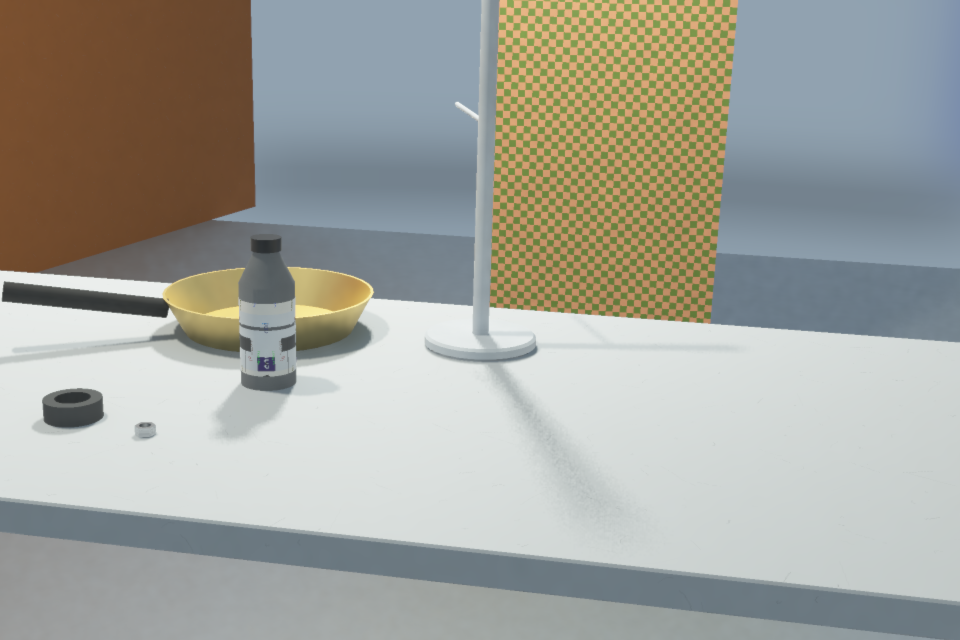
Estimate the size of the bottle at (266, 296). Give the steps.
Actual size ~ 15.4 cm
Edges: (265, 234), (269, 390)
Apparent size = sqrt((269 - 265)**2 + (390 - 234)**2) = 156 px
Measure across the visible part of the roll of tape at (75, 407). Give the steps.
Actual size ~ 5.0 cm
Edges: (43, 410), (102, 405)
Apparent size = sqrt((102 - 43)**2 + (410 - 405)**2) = 59 px
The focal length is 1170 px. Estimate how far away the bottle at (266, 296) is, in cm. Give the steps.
Distance from the camera = focal length * actual size / apparent size = 1170 * 15.4 / 156 = 115.5 cm
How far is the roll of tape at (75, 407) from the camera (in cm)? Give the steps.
Distance from the camera = focal length * actual size / apparent size = 1170 * 5.0 / 59 = 99.2 cm
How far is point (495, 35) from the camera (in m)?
1.226
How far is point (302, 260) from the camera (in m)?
5.151
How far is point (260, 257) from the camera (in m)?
1.134
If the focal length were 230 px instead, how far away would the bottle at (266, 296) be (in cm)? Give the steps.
Distance from the camera = focal length * actual size / apparent size = 230 * 15.4 / 156 = 22.7 cm
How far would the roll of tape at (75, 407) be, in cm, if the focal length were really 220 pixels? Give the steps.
Distance from the camera = focal length * actual size / apparent size = 220 * 5.0 / 59 = 18.6 cm
